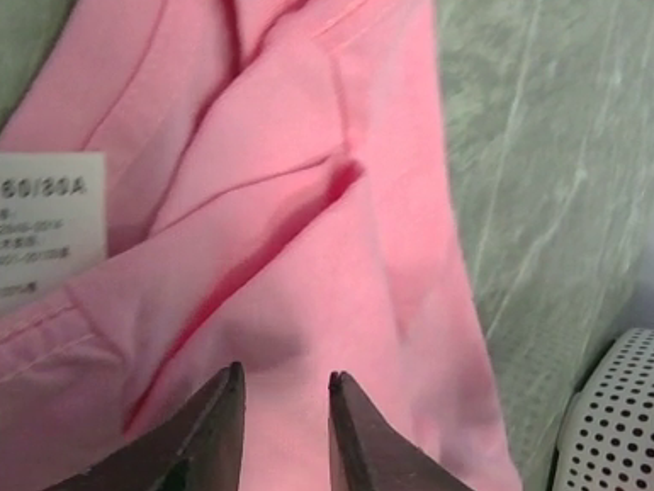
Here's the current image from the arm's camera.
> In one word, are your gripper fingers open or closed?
Open
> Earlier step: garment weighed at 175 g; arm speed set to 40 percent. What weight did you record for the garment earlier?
I recorded the garment's weight as 175 g.
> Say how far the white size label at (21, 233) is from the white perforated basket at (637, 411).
47.9 cm
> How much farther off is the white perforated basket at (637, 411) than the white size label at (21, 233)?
36.7 cm
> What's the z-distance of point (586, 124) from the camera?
38.7 cm
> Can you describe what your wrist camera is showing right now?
Pink fabric with visible seams and a white printed label fills most of the view, lying on a grey-green surface with pale streaks. Two dark gripper fingers reach in from the bottom edge, and part of a white object dotted with holes shows at the lower right.
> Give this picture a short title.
Gripper above a pink garment
